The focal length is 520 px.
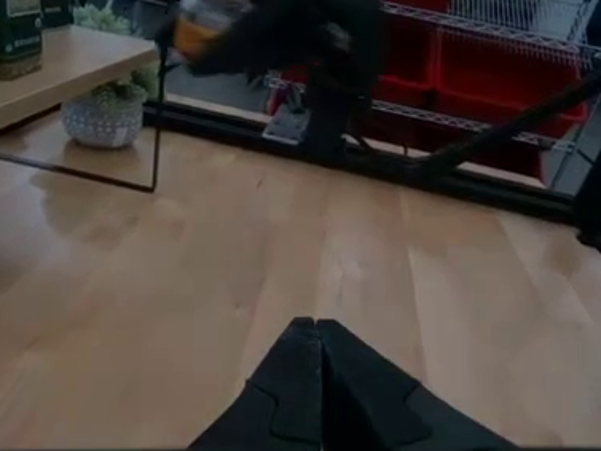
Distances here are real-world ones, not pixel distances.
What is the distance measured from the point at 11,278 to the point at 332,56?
0.28 meters

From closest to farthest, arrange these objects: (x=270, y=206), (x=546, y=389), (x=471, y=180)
(x=546, y=389)
(x=270, y=206)
(x=471, y=180)

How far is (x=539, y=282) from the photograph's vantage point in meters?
0.54

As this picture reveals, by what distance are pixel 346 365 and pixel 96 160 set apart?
1.818 ft

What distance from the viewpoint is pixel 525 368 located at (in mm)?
404

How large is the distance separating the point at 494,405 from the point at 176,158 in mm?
451

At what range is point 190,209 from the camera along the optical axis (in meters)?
0.52

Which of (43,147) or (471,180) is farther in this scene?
(471,180)

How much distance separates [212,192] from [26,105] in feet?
0.98

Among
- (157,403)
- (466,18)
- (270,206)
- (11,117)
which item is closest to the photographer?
(11,117)

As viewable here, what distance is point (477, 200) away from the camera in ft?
2.32

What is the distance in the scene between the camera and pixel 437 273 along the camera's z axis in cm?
51.2

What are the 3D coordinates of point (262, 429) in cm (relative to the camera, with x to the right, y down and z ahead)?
(-0.5, 2.5, 6.1)

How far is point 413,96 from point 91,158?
1.51 metres

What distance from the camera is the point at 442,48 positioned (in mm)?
1974

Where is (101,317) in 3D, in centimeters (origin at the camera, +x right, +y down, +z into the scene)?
(-14.0, 6.5, 35.0)

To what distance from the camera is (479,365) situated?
1.296ft

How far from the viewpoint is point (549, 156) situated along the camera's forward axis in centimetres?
217.3

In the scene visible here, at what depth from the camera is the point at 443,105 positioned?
1.90 metres

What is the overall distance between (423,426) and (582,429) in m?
0.36

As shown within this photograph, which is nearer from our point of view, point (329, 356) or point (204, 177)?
point (329, 356)

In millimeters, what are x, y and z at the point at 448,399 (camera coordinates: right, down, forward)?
(102, 120, 354)

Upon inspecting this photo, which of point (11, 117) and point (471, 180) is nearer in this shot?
point (11, 117)
